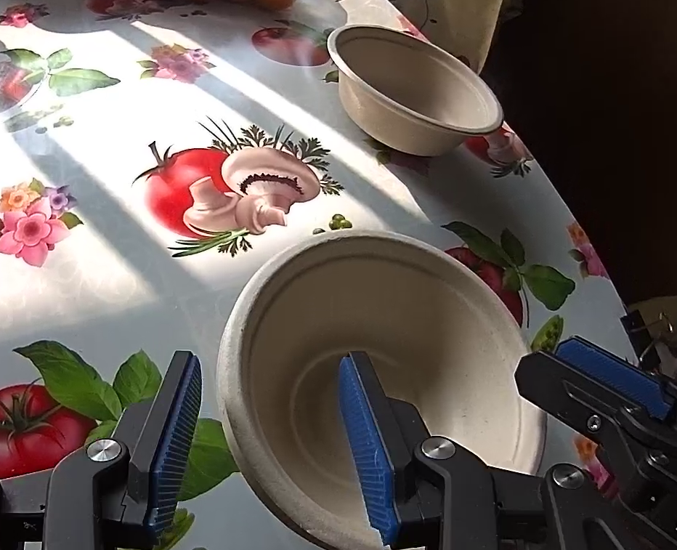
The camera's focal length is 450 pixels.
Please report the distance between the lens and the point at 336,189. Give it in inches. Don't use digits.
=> Eleven inches.
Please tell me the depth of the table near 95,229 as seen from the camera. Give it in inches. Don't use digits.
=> Eight inches.
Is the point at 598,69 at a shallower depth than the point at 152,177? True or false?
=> False.
